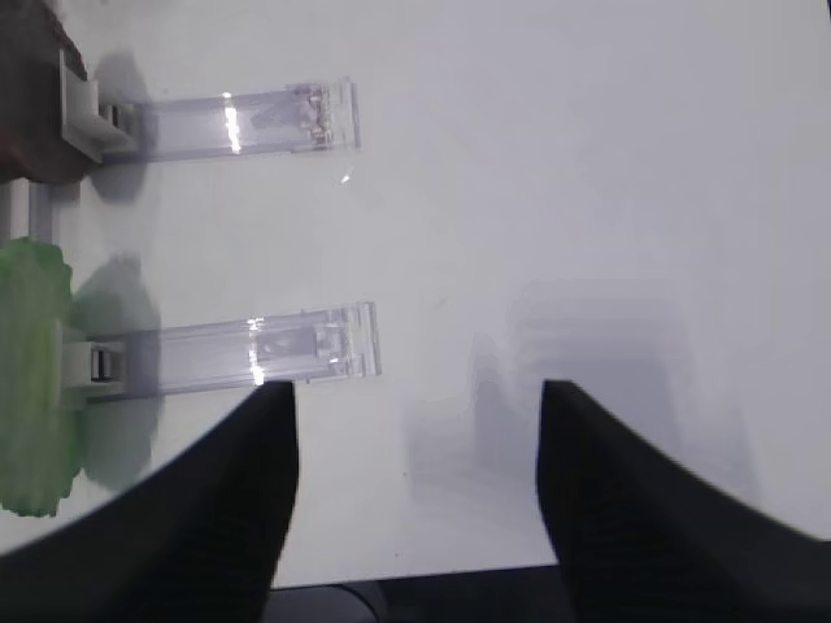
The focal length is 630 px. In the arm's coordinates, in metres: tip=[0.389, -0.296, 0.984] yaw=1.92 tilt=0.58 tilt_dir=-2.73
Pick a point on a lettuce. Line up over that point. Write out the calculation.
Lettuce: pixel (29, 377)
Spot straight below the gripper: (431, 418)
Gap right in the picture: about -0.160 m
Gap up in the picture: about 0.016 m
Picture right, in the arm's axes = (cos(yaw), sin(yaw)) = (cos(1.92), sin(1.92)) = (-0.342, 0.940)
Picture up, in the arm's axes = (-sin(yaw), cos(yaw)) = (-0.940, -0.342)
Move = gap right * picture right + gap up * picture up = -0.160 * (-0.342, 0.940) + 0.016 * (-0.940, -0.342) = (0.040, -0.156) m
Target = tip + move = (0.389, -0.296) + (0.040, -0.156) = (0.429, -0.452) m
Length of the move = sqrt(0.040^2 + (-0.156)^2) = 0.161 m
Already lined up (within 0.02 m)? 0.161 >= 0.02, so no
